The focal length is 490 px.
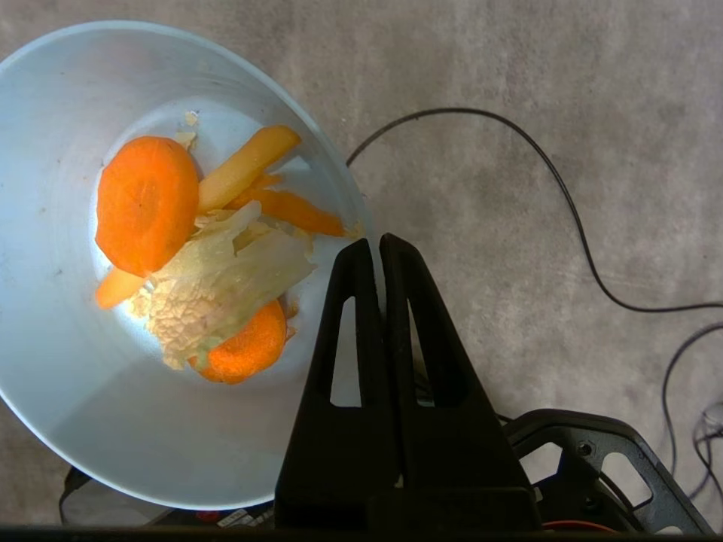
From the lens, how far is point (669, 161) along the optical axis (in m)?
0.737

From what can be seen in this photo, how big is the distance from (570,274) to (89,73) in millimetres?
790

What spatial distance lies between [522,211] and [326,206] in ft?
2.149

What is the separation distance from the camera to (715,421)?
37.66 inches

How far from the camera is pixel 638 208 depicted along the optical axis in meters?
0.761

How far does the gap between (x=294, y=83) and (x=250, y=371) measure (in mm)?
560

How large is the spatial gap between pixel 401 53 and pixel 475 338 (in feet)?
1.507

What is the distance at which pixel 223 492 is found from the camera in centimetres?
12.3

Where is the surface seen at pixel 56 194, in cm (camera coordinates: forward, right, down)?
(13.8, -9.1, -2.3)

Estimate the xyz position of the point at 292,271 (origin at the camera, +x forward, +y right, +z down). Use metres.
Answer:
(0.134, -0.019, 0.000)

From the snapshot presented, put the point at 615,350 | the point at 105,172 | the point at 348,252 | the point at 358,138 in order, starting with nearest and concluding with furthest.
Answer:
the point at 348,252
the point at 105,172
the point at 358,138
the point at 615,350

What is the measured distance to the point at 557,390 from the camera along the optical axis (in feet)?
2.902

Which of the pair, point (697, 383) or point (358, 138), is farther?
point (697, 383)

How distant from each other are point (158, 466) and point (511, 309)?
73.7cm

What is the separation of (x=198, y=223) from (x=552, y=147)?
674mm

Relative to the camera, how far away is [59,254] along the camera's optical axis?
0.143 meters

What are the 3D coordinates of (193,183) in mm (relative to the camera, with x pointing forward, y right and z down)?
(134, -47, -25)

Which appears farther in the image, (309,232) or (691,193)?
(691,193)

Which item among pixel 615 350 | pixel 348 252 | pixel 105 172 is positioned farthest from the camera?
pixel 615 350

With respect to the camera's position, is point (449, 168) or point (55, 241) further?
point (449, 168)

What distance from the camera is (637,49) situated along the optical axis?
66.7cm

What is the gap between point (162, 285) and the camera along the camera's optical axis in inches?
5.41

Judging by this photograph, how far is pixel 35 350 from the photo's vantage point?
134mm
